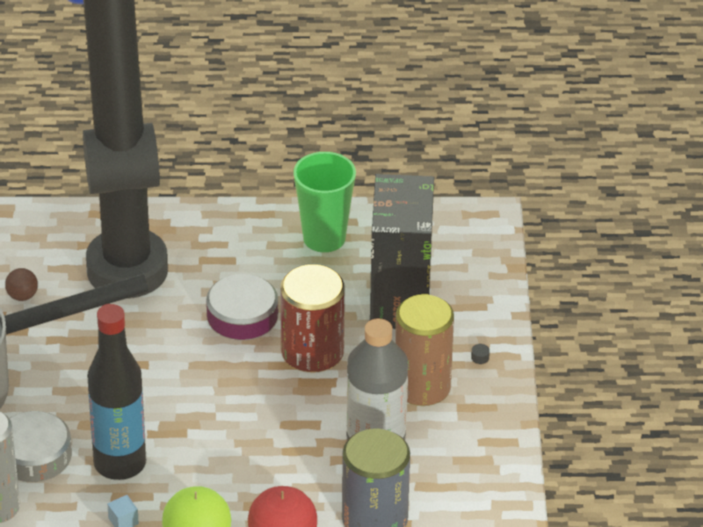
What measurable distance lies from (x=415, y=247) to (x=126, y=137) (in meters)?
0.355

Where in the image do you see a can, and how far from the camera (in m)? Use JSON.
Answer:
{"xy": [242, 306], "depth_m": 3.456}

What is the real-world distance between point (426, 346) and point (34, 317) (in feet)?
1.469

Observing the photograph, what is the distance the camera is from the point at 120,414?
3.228 metres

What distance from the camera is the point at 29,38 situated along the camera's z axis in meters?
5.267

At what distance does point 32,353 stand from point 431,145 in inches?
67.89

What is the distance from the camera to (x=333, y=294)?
11.038 ft

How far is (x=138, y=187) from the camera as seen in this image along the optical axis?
3.419 metres

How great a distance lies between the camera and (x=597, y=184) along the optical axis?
499.4 cm

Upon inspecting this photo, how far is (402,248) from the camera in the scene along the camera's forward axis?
339.1cm

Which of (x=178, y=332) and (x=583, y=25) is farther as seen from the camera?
(x=583, y=25)

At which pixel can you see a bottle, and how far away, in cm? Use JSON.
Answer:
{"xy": [377, 382], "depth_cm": 324.7}

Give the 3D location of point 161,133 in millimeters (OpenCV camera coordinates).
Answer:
(-328, -225, 5080)

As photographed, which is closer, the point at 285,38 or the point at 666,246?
the point at 666,246

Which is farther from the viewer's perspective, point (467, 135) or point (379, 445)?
point (467, 135)

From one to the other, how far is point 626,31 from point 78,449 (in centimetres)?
221.5

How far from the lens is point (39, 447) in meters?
3.287

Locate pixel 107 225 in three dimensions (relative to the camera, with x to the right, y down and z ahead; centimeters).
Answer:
(-28.7, -4.5, 346.5)

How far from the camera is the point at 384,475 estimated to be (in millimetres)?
3163
